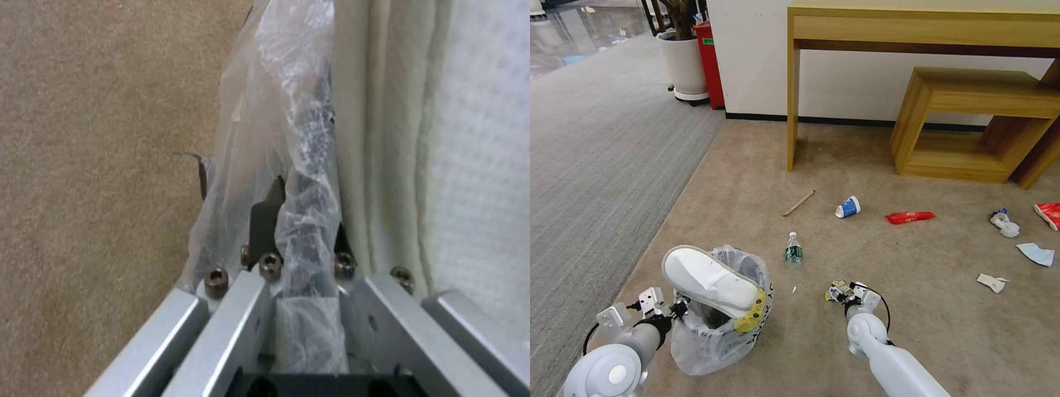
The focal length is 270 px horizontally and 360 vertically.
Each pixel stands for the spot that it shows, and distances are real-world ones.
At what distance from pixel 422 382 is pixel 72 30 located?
44.1 centimetres

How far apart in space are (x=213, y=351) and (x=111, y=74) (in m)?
0.372

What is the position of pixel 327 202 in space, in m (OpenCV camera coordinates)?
(0.026, 0.001, 0.112)

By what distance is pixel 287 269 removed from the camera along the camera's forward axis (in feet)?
0.340

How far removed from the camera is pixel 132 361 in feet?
0.215

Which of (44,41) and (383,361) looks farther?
(44,41)

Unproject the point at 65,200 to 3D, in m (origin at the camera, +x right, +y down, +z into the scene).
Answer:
(-0.222, 0.000, 0.296)

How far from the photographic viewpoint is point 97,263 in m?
0.297

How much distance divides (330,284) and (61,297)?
29.9 cm

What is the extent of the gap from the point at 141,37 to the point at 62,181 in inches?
7.26

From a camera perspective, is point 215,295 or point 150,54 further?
point 150,54

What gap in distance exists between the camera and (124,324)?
11.67 inches

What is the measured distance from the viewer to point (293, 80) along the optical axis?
4.97 inches

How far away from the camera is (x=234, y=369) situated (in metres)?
0.070

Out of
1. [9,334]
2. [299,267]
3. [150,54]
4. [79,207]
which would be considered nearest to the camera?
[299,267]

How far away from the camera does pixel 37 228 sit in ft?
0.919

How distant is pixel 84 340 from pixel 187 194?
0.165 m

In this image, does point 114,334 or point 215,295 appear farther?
point 114,334

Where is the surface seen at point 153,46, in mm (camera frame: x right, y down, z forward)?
(-160, -166, 382)

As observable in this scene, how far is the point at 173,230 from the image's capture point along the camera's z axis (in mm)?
341

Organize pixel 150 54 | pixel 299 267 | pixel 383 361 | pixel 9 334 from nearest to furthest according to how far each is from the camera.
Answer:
pixel 383 361
pixel 299 267
pixel 9 334
pixel 150 54

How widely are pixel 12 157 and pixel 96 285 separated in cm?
13.6

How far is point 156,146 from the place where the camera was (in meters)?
0.354
